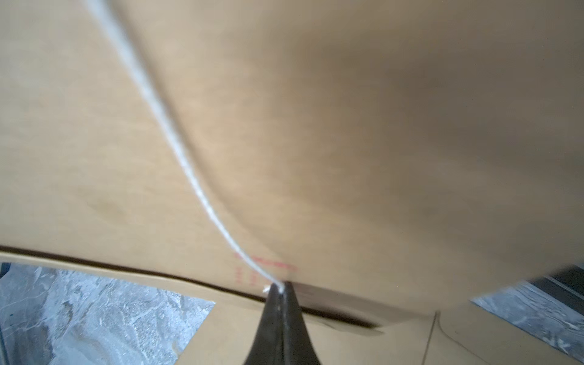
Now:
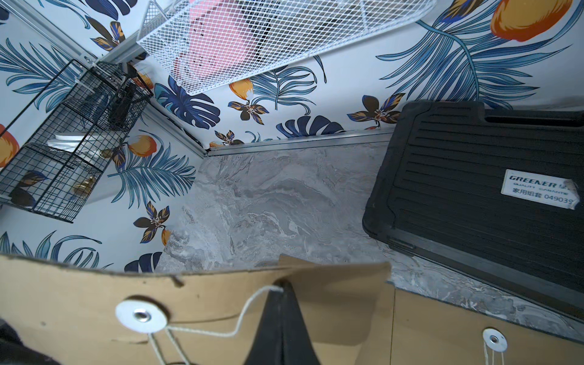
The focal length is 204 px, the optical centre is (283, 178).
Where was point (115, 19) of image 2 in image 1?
out of view
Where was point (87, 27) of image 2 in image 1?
out of view
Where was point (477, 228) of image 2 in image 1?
out of view
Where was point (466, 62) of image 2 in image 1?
out of view
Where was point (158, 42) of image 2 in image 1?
out of view
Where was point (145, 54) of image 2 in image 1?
out of view
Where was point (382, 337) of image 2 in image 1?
[412, 344]
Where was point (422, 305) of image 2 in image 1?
[482, 322]
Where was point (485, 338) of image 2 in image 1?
out of view
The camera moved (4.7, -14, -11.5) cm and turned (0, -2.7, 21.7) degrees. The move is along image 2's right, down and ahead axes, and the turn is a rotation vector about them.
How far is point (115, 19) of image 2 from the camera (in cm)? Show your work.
Same point in image 1: out of view, so can't triangulate
Depth by eye ≈ 44.7 cm
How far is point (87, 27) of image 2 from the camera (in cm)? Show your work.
Same point in image 1: out of view, so can't triangulate
Depth by eye ≈ 48.5 cm
